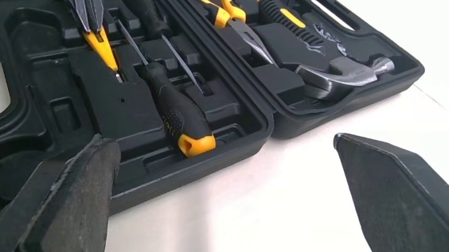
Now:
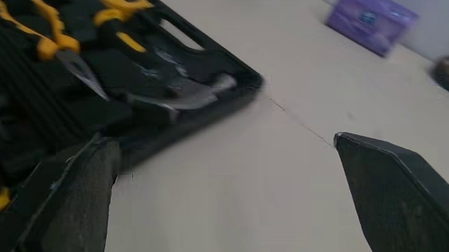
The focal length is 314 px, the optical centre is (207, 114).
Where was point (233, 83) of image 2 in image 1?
[393, 66]
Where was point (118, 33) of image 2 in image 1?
[279, 9]
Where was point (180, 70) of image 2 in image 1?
[340, 48]
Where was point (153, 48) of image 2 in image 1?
[312, 26]
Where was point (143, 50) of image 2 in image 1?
[304, 26]
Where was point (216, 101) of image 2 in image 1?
[379, 81]
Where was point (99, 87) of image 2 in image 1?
[270, 56]
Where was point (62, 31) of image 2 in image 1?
[231, 3]
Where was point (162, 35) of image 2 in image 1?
[318, 14]
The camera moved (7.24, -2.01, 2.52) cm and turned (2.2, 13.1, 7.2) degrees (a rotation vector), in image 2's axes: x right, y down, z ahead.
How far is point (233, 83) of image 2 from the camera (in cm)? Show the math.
In image 1: (393, 66)
Lens distortion: small
Corrected for the turn = (393, 66) rotated by (-2.2, -13.1, -7.2) degrees = (300, 66)
Disparity in x = 300 − 233 = 67 px
Pixels from centre = 300 − 207 = 93 px
Depth = (focal length × move right − pixels from centre × move ahead) ÷ disparity = (314 × 7.24 − 93 × 2.52) ÷ 67 = (2273.36 − 234.36) ÷ 67 = 2039 ÷ 67 = 30.4 cm
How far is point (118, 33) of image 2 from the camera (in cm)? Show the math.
In image 1: (279, 9)
Lens distortion: small
Corrected for the turn = (279, 9) rotated by (-2.2, -13.1, -7.2) degrees = (193, 21)
Disparity in x = 193 − 118 = 75 px
Pixels from centre = 193 − 207 = -14 px
Depth = (focal length × move right − pixels from centre × move ahead) ÷ disparity = (314 × 7.24 − (-14) × 2.52) ÷ 75 = (2273.36 − (-35.28)) ÷ 75 = 2308.64 ÷ 75 = 30.8 cm
